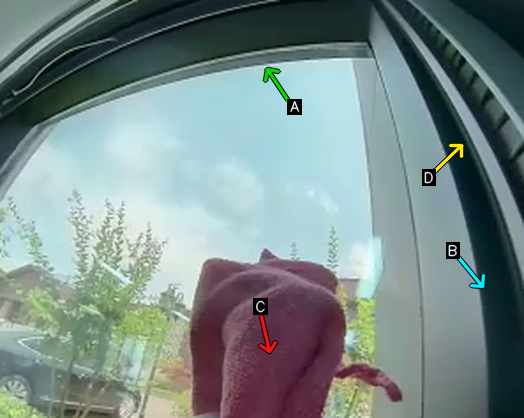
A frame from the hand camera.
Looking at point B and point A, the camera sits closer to point B.
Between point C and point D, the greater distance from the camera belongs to point D.
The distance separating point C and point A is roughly 15.6 inches.
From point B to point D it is 2.4 inches.
